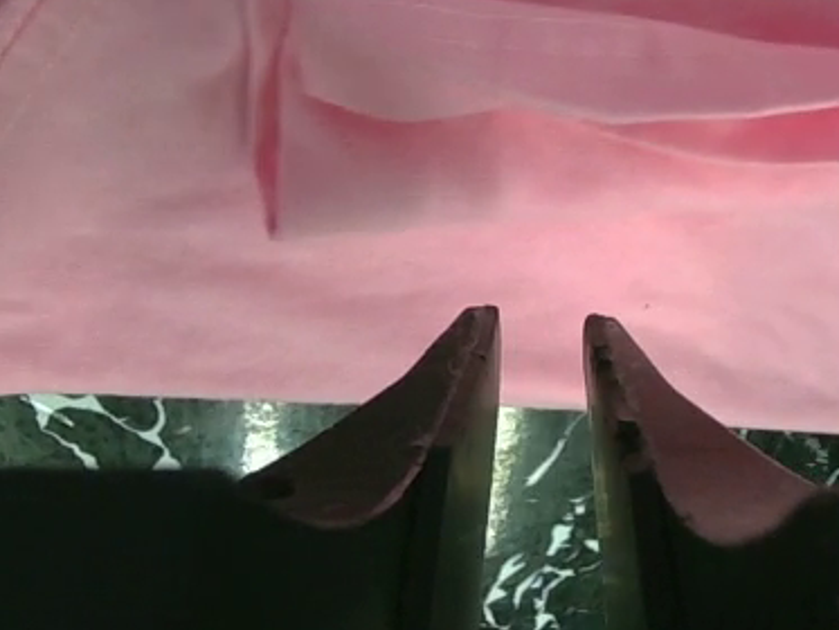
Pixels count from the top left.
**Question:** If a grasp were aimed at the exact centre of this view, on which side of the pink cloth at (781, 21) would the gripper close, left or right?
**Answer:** left

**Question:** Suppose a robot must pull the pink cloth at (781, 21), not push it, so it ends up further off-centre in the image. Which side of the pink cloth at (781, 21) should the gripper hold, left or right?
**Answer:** right

